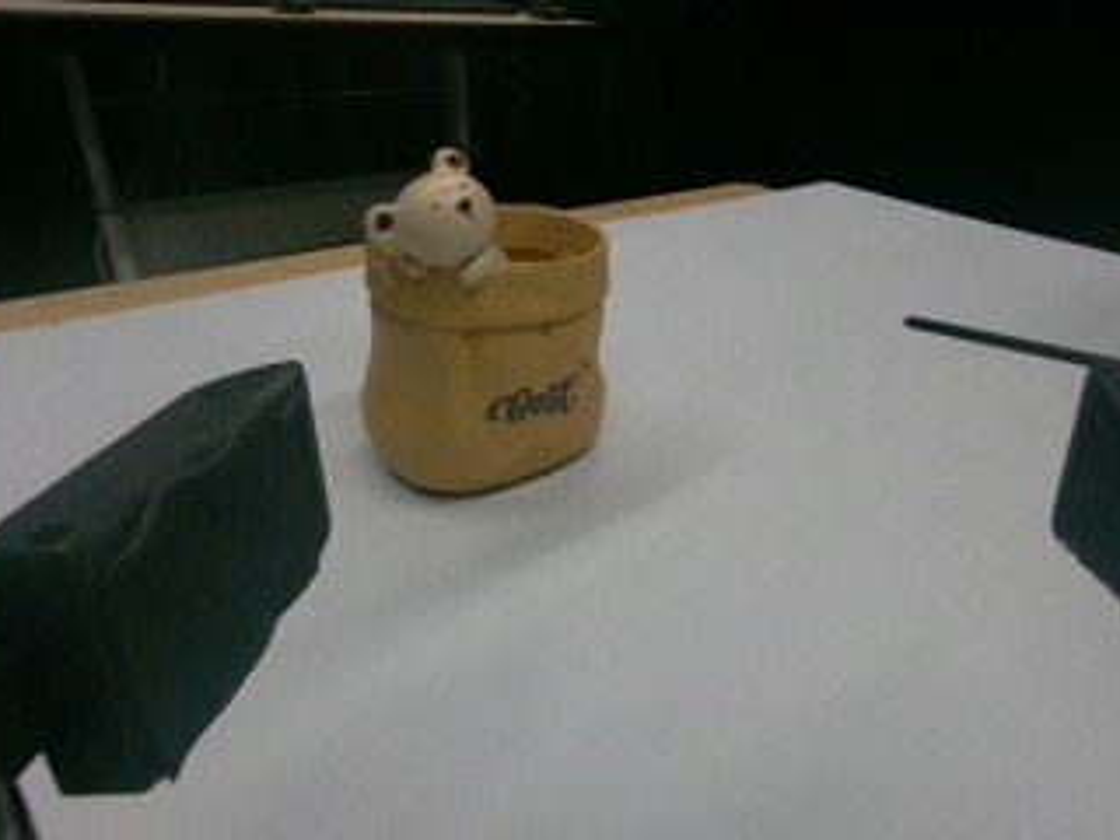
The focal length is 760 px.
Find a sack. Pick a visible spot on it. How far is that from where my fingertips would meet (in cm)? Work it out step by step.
Where the fingertips would meet: at (670, 387), depth ≈ 10.8 cm
Sack: at (484, 348), depth ≈ 22.5 cm
Forward = object depth − fingertip depth = 22.5 − 10.8 = 11.7 cm
Right of the fingertips ≈ -5.0 cm
Down from the fingertips ≈ -1.7 cm
Total distance = √(forward² + right² + down²) = √(11.7² + (-5.0)² + (-1.7)²) = 12.8 cm
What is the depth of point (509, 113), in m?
2.385
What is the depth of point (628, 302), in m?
0.416
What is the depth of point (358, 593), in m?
0.210
